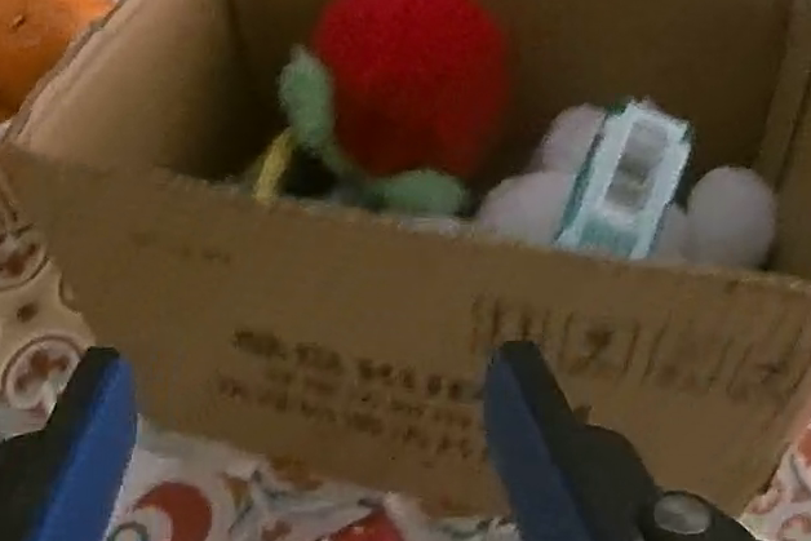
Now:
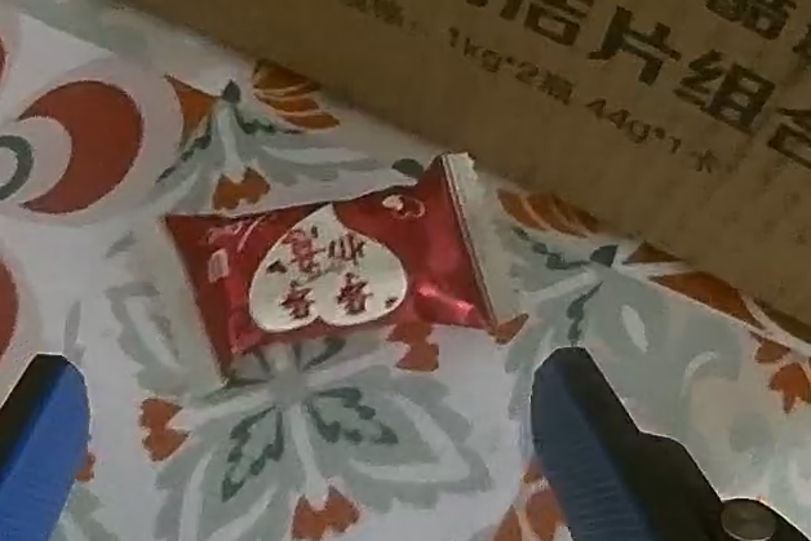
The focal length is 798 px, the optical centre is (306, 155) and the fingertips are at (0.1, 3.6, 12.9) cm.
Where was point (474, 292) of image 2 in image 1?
out of view
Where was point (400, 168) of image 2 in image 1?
[360, 504]
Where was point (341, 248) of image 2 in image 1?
out of view
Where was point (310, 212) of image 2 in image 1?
out of view
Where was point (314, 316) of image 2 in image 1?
out of view
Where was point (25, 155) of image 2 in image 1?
[143, 532]
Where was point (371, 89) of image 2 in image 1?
[334, 464]
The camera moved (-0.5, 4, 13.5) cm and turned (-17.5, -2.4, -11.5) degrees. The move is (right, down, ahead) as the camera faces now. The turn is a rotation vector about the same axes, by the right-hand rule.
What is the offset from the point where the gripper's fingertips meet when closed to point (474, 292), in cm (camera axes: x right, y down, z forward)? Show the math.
Match in image 1: out of view, so can't triangulate
Estimated depth ≈ 13.9 cm
Right of the camera = (x - centre x) * depth / focal length = (474 - 306) * 13.9 / 798 = 2.9 cm
Down from the camera = (y - centre y) * depth / focal length = (292 - 155) * 13.9 / 798 = 2.4 cm
From the fingertips = (right, down, depth) - fingertips = (2.9, 2.4, 13.9) - (0.1, 3.6, 12.9) = (2.8, -1.2, 1.0) cm
If I closed now, would that point be between the fingertips? maybe
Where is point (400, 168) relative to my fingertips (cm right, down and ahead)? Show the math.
Match in image 1: (360, 504)
Lens distortion: too large to triangulate
Estimated depth ≈ 16.5 cm
Right of the camera = (x - centre x) * depth / focal length = (400 - 306) * 16.5 / 798 = 1.9 cm
Down from the camera = (y - centre y) * depth / focal length = (168 - 155) * 16.5 / 798 = 0.3 cm
From the fingertips = (right, down, depth) - fingertips = (1.9, 0.3, 16.5) - (0.1, 3.6, 12.9) = (1.8, -3.3, 3.6) cm
If I closed now, would that point be between the fingertips? no
